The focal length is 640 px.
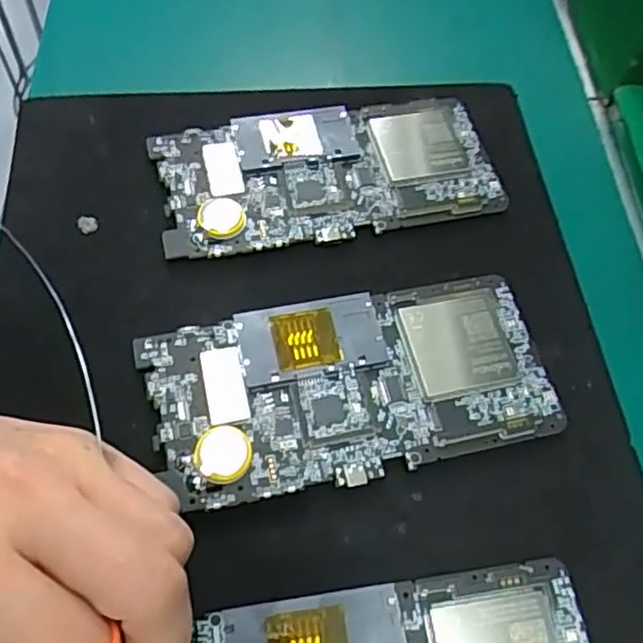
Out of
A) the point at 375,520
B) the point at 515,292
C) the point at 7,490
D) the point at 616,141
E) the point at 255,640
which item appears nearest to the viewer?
the point at 7,490

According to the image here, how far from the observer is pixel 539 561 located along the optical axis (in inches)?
8.70

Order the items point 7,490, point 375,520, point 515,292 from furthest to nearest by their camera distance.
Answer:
1. point 515,292
2. point 375,520
3. point 7,490

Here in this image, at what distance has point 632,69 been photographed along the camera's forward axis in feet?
1.02

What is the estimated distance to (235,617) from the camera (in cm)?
20.4

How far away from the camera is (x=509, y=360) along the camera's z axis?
0.25 m

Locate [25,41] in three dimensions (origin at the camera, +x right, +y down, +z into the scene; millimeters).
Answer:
(-499, -472, 1079)

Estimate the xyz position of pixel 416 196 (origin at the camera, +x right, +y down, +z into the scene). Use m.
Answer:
(0.043, -0.056, 0.288)

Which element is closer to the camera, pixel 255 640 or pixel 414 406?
pixel 255 640

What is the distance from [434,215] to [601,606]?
0.17 metres

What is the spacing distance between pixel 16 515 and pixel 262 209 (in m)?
0.17

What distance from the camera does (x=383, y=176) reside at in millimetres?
292

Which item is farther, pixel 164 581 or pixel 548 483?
pixel 548 483

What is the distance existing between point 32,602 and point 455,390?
158mm

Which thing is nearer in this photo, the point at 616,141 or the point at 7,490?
the point at 7,490

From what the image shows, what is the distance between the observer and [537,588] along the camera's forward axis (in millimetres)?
215

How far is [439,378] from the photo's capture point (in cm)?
24.7

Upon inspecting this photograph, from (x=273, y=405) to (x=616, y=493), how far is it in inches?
5.22

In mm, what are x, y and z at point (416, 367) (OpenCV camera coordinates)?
(37, 18, 251)

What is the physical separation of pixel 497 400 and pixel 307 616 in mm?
105

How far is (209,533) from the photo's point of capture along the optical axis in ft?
0.73

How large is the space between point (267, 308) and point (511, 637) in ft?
0.47

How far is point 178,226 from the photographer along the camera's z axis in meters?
0.27
